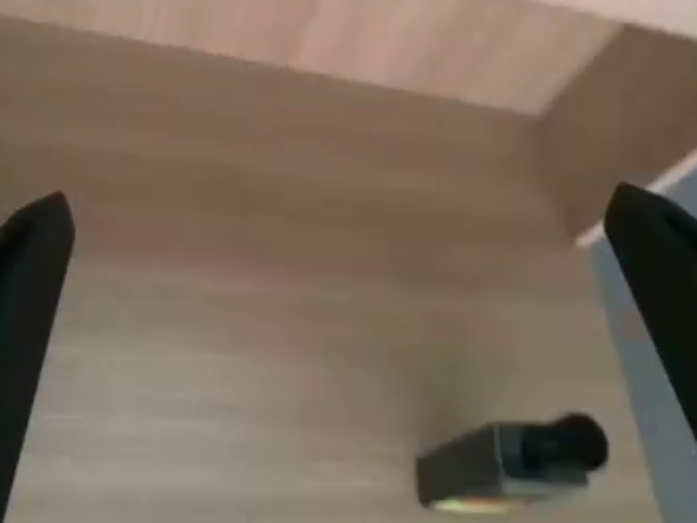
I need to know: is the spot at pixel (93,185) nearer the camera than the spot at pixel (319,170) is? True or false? true
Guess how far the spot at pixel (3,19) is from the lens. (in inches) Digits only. 20.5
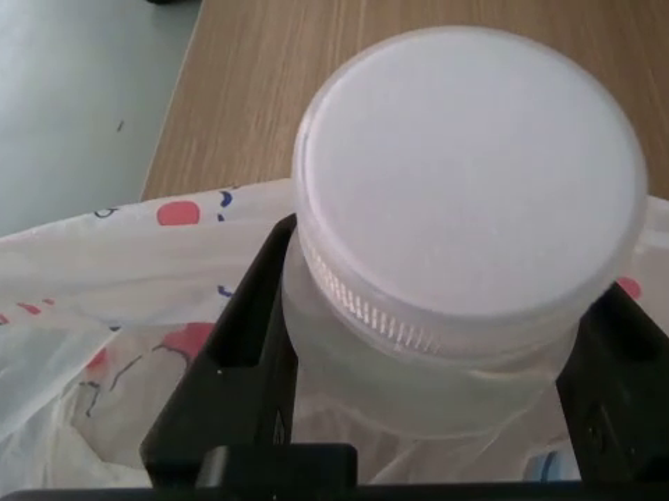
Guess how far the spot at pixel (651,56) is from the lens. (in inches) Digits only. 12.1
